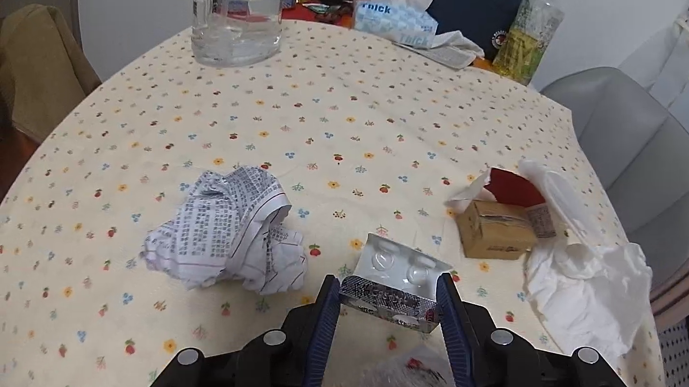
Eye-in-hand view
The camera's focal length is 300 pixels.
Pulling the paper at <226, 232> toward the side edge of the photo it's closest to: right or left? Left.
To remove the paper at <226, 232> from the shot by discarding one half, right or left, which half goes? Left.
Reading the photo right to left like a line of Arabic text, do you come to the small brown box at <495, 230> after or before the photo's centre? Before.
